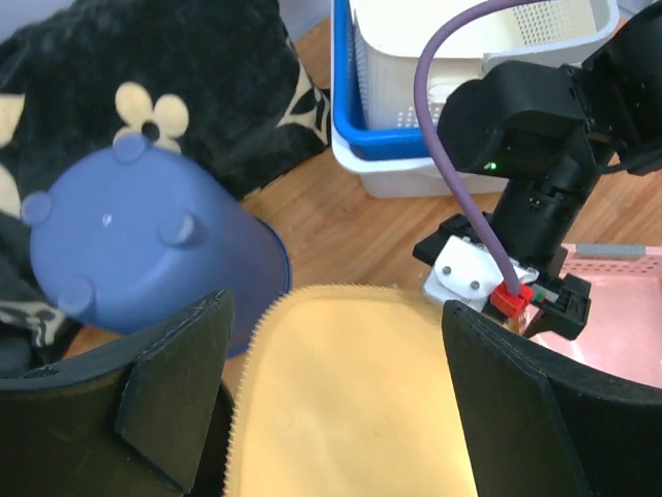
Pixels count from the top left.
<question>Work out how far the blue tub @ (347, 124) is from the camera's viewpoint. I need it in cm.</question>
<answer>50.5 cm.</answer>
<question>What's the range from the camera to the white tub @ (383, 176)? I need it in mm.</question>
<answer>Roughly 555 mm from the viewpoint.</answer>
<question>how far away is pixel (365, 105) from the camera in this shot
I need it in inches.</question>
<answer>Roughly 20.4 in from the viewpoint.</answer>
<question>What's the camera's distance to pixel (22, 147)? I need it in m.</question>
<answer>I'd estimate 0.443 m.</answer>
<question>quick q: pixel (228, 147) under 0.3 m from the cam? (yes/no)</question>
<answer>No.</answer>
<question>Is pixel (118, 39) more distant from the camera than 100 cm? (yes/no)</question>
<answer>No.</answer>
